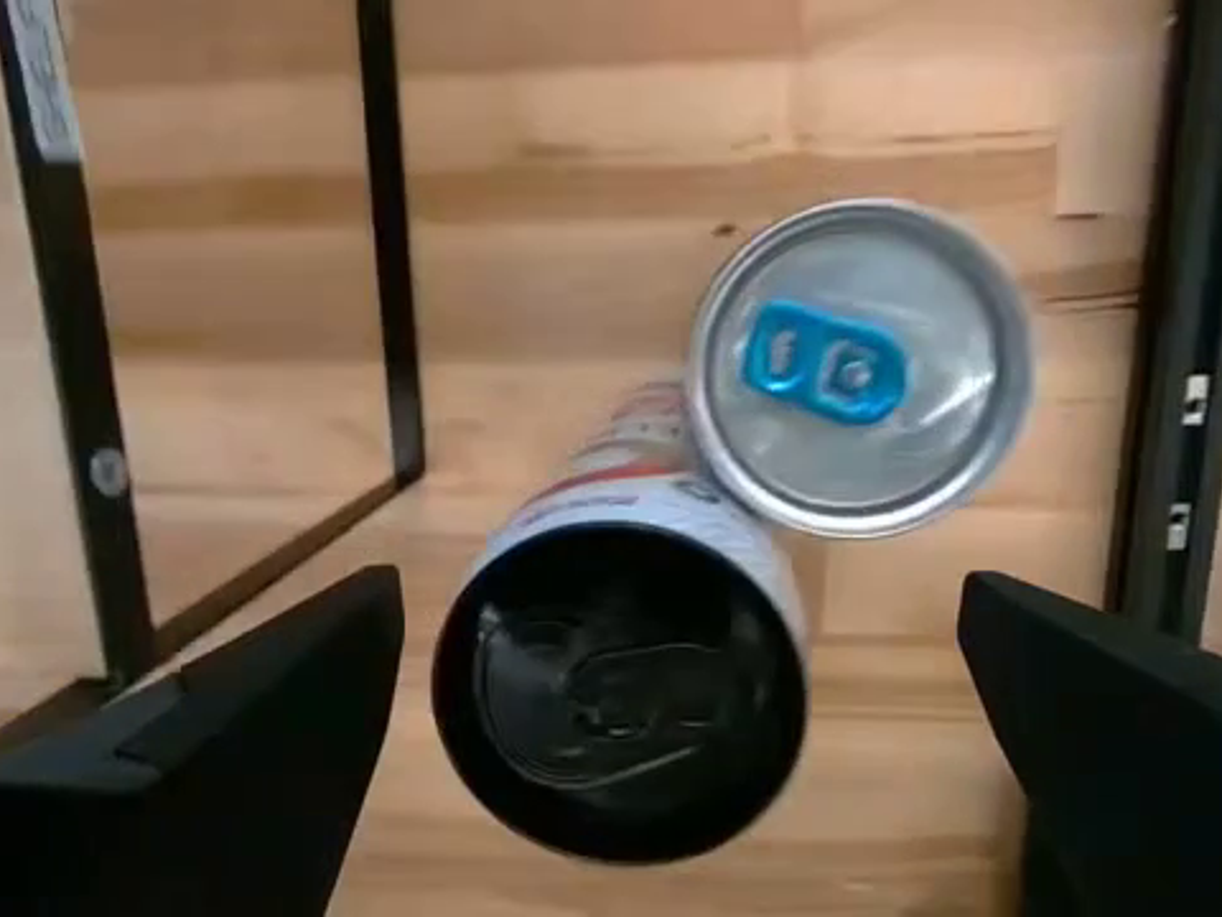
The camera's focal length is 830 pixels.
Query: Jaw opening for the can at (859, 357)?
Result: 0.051 m.
